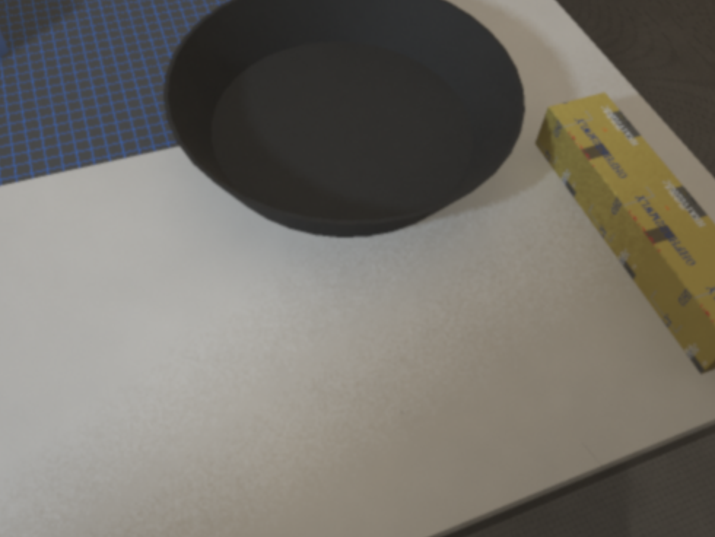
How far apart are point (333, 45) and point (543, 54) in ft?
0.548

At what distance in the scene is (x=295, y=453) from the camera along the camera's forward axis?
400 mm

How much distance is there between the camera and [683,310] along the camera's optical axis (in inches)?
17.25

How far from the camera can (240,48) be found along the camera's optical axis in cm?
55.3

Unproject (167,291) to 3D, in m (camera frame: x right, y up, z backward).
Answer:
(-0.115, -0.014, -0.451)

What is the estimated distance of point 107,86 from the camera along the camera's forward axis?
546mm

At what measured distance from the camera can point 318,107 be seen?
54.1cm

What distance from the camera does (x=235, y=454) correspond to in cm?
39.7

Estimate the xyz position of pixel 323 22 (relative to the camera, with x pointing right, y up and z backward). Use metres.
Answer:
(-0.027, 0.191, -0.576)

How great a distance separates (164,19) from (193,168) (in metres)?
0.163

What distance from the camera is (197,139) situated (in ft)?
1.621

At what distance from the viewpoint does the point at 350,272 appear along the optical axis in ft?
1.533

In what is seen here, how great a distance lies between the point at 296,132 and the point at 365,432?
0.224m

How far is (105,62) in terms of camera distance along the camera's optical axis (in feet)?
1.842

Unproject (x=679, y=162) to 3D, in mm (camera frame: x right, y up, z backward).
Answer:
(228, 75, -537)
